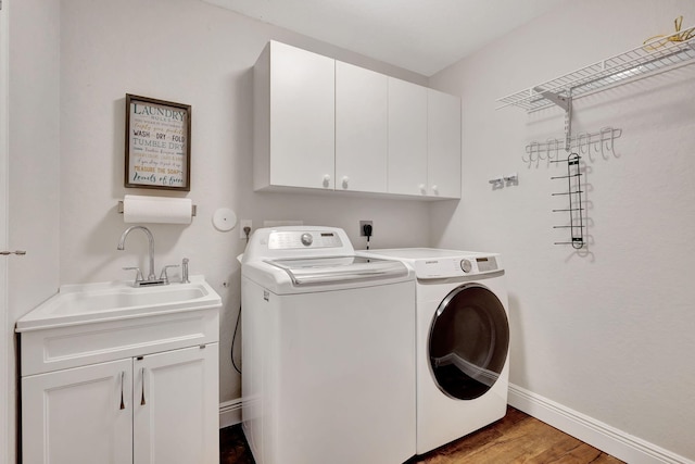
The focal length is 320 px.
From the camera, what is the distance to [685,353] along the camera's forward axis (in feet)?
4.59

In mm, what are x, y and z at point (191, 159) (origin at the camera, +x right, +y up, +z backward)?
(-864, 403, -1772)

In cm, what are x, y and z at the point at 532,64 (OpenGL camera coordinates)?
(114, 103, -196)

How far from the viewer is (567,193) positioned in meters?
1.79

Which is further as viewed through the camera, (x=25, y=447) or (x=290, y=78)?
(x=290, y=78)

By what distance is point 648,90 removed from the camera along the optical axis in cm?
150

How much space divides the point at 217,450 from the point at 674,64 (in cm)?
260

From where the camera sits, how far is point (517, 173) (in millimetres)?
2047

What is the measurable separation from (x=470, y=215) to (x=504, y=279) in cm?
63

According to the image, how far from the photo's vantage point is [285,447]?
123cm

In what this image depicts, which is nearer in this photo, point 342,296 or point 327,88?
point 342,296

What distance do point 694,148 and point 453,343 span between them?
1.36m

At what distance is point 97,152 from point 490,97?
2369 millimetres

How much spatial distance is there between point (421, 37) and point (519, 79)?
2.26 feet

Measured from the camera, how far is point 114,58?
63.1 inches

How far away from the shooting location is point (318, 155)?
1805mm

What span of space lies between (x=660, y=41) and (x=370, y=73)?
1.37m

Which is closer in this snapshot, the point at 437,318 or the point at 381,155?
the point at 437,318

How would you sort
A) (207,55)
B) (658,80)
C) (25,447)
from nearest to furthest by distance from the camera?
1. (25,447)
2. (658,80)
3. (207,55)

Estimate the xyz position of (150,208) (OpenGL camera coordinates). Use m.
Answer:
(-0.97, 0.12, -1.57)

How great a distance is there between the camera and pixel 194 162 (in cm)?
178

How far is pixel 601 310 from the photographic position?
1.67 m

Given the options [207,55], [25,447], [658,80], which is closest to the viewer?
[25,447]
